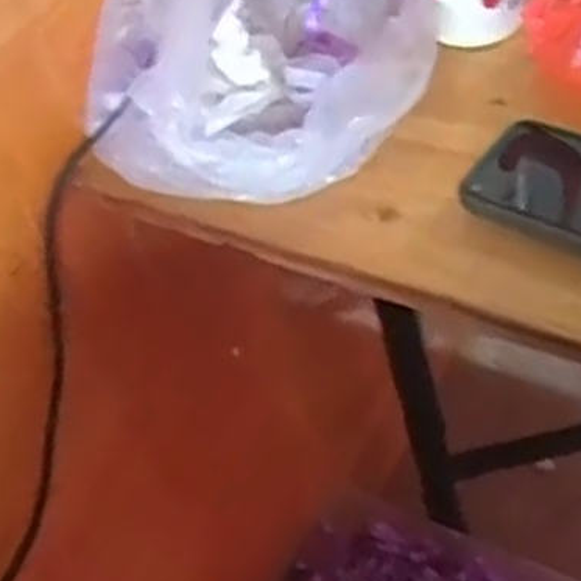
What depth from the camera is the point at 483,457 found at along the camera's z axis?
112.7cm

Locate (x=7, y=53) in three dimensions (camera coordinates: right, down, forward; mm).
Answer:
(-168, -141, 641)

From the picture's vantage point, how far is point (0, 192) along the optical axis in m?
0.659

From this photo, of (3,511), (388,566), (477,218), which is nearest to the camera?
(477,218)

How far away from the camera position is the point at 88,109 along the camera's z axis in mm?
685

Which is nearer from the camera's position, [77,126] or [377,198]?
[377,198]

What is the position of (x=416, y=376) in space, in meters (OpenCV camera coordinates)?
(0.126, 0.085, 1.067)

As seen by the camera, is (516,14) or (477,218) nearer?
(477,218)

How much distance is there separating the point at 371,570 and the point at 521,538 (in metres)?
0.289

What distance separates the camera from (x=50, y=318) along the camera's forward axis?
708 millimetres

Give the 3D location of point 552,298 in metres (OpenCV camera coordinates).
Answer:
(0.132, 0.004, 0.530)

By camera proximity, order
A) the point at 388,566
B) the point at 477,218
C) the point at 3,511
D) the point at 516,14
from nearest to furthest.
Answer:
the point at 477,218 → the point at 516,14 → the point at 3,511 → the point at 388,566

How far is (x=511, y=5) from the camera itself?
2.114ft

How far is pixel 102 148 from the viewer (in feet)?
2.168

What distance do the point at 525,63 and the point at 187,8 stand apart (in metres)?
0.209

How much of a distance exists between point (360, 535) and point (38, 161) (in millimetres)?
620

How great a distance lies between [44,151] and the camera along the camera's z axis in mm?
679

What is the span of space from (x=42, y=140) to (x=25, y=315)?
11.0 centimetres

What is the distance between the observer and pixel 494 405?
1078mm

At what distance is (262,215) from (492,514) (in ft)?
2.631

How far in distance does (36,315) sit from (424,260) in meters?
0.271

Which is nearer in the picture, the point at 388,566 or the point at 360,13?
the point at 360,13

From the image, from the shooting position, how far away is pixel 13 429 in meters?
0.702
